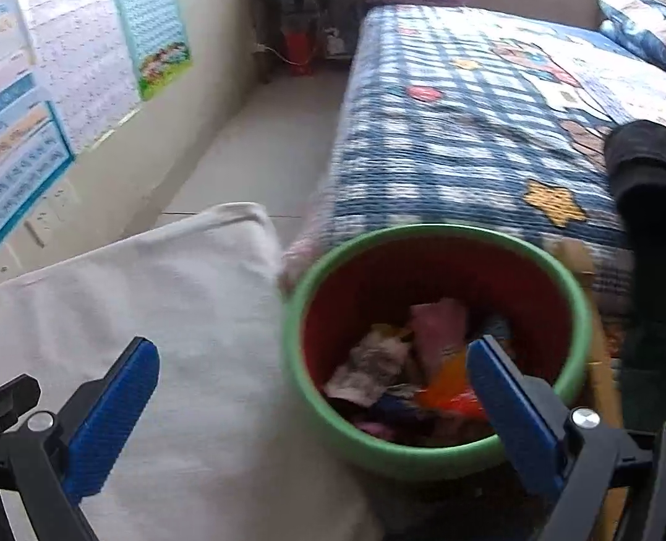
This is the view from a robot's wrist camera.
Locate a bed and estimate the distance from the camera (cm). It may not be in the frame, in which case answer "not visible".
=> x=471, y=117, 59.5 cm
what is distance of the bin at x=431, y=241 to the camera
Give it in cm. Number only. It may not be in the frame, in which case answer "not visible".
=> 37.8
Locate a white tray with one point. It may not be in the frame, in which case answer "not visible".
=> not visible
